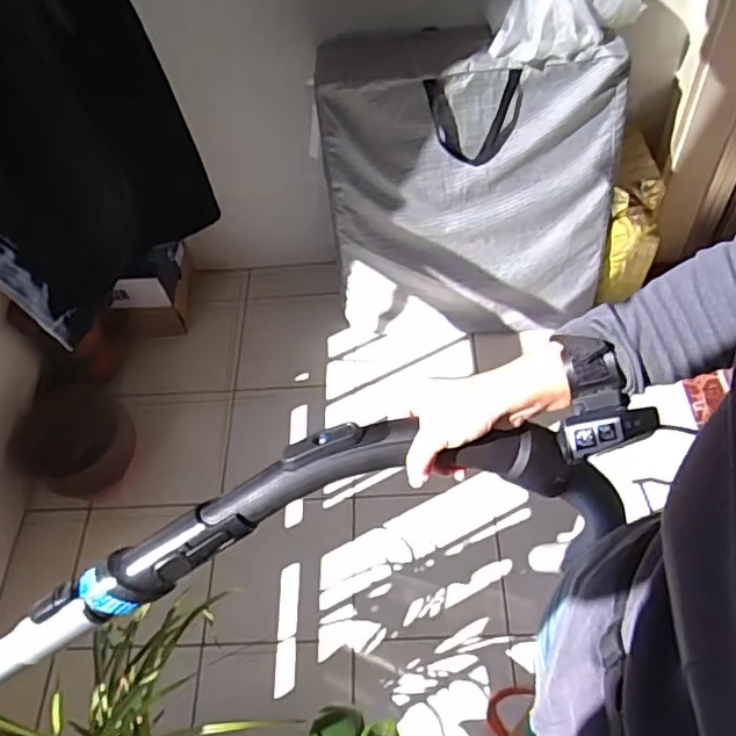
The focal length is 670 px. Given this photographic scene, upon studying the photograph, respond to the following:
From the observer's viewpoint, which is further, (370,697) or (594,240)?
(594,240)

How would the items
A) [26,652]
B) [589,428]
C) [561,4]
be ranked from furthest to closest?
1. [561,4]
2. [26,652]
3. [589,428]

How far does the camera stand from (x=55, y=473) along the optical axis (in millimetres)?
1492

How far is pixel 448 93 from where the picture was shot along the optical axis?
1.304 metres

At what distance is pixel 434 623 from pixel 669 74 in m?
1.260

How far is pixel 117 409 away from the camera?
5.442 feet

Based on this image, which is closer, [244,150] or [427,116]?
[427,116]

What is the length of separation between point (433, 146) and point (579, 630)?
1117 mm

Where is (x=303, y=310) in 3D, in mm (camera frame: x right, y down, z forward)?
(-173, -155, 1817)

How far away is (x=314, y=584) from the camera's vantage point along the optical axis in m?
1.437

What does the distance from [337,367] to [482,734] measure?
88.4 centimetres

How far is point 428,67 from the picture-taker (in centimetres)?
130.3

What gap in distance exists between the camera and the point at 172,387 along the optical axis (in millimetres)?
1718

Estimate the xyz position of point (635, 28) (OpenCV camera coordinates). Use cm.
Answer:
(52.7, -66.9, 133.0)

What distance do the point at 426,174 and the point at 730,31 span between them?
65.5cm

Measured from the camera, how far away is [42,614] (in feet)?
1.841

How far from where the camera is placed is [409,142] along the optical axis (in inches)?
54.82

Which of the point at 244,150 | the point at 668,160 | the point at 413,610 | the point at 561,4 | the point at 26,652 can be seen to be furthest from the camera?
the point at 244,150

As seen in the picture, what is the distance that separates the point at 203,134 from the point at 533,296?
3.222ft

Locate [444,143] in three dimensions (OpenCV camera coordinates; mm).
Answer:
(156, -460, 1382)

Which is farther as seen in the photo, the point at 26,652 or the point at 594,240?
the point at 594,240

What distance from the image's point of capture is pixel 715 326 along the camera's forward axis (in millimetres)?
467

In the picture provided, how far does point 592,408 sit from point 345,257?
1154 mm
